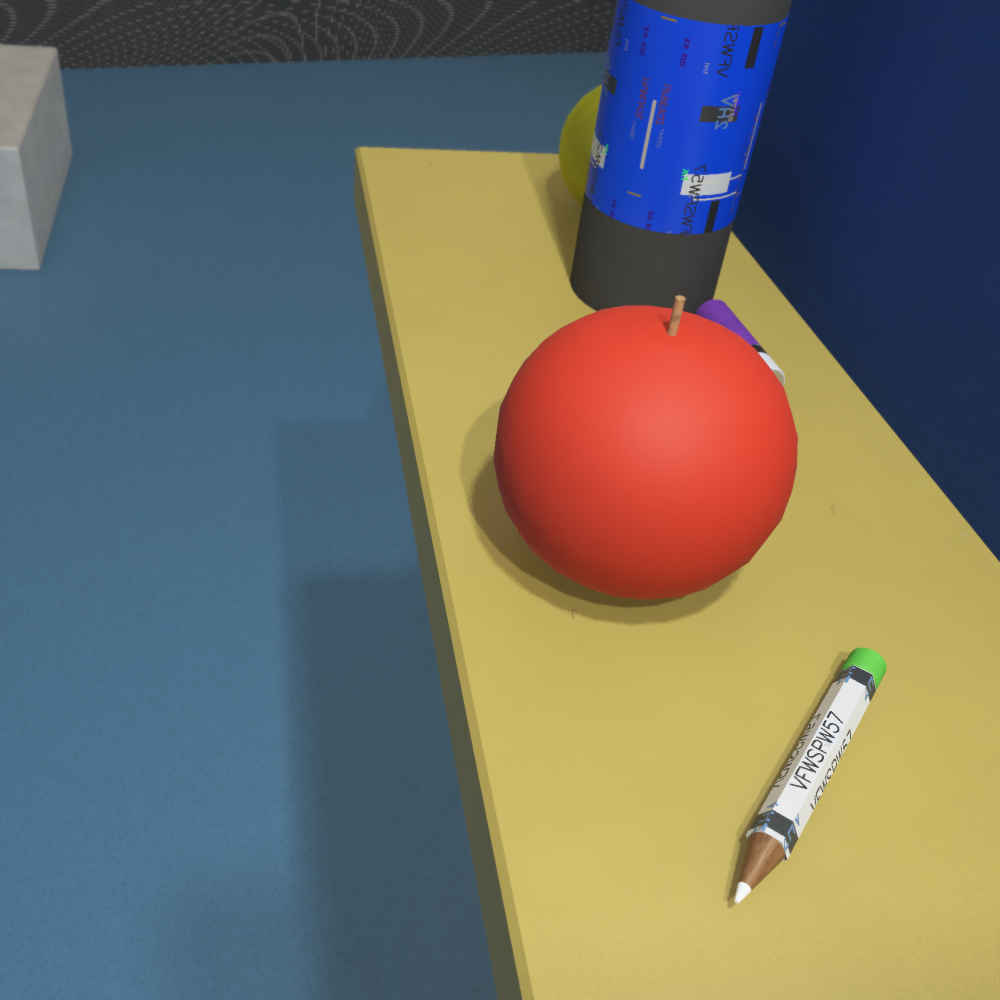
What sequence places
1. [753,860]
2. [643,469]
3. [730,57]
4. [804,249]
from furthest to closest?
[804,249], [730,57], [643,469], [753,860]

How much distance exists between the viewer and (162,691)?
134.4 centimetres

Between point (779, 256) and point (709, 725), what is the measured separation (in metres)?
0.257

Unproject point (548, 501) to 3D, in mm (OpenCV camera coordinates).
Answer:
(12, 0, 273)

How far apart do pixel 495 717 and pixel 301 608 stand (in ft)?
4.066

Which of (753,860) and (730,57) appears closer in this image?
(753,860)

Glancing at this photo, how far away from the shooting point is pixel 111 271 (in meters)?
2.109

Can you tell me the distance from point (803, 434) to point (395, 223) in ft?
0.669

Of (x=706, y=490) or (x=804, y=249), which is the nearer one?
(x=706, y=490)

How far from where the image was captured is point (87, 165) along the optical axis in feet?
8.062

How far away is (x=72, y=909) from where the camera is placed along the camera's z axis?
1.117 m

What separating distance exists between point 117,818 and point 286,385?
874 millimetres

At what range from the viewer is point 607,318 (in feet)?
0.932

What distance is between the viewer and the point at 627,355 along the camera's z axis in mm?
269

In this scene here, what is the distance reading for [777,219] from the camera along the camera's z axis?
18.33 inches

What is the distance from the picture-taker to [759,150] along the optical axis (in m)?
0.478

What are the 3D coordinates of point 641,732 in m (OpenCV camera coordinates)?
(0.036, 0.058, 0.273)

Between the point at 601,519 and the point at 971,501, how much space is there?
15.5cm

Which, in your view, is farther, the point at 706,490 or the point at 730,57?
the point at 730,57

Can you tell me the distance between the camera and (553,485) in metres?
0.270

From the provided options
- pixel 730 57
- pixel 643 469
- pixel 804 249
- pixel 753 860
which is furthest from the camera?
pixel 804 249

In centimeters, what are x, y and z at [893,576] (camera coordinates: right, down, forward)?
(12.0, 2.3, 33.0)

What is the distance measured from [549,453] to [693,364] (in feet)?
0.137
